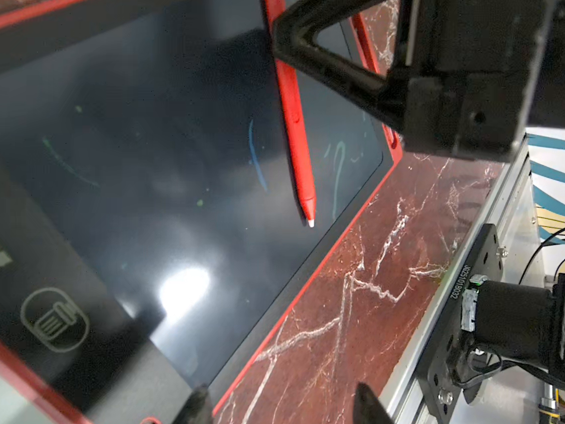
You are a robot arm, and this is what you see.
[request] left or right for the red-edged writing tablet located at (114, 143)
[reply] Left.
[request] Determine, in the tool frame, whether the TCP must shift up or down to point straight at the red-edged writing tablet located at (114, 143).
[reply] Up.
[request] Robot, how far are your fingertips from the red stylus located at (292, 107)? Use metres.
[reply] ~0.119 metres.
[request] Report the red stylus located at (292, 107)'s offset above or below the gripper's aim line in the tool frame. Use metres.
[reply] 0.055 metres up.
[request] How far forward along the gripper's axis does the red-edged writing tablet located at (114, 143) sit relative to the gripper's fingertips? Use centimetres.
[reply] ~4.6 centimetres.
